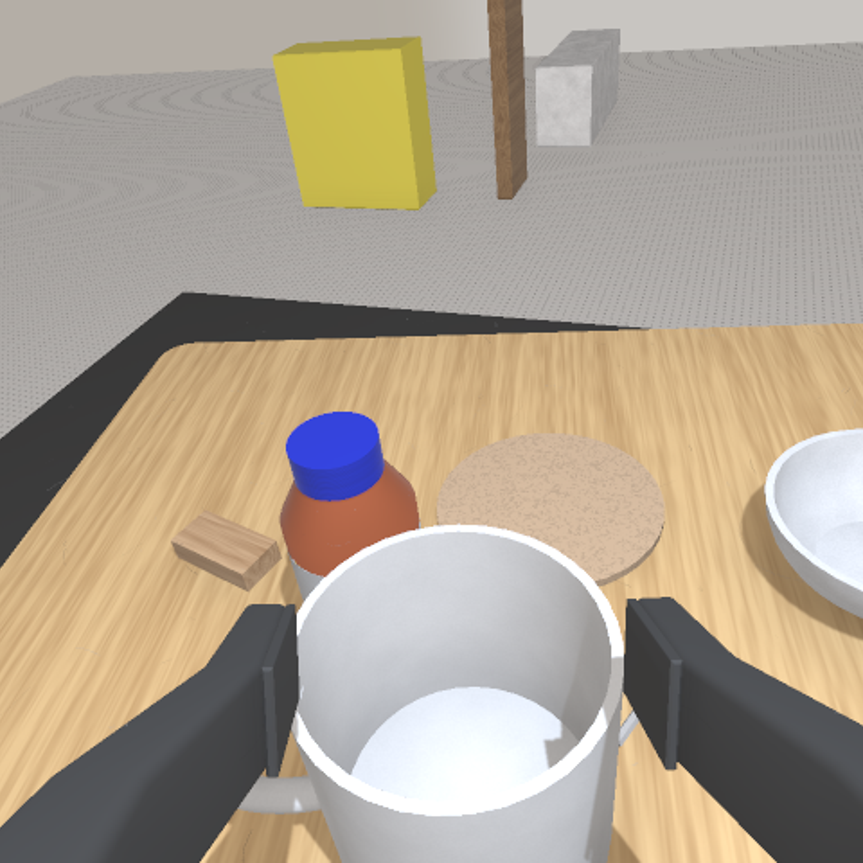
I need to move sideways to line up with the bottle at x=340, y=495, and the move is 3.2 cm left.
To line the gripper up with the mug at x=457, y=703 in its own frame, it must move 7.0 cm down.
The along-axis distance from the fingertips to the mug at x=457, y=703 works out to 10.0 cm.
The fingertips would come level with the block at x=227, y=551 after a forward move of 17.2 cm.
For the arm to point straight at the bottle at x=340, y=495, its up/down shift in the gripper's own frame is 1.0 cm up.
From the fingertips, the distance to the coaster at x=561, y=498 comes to 19.6 cm.
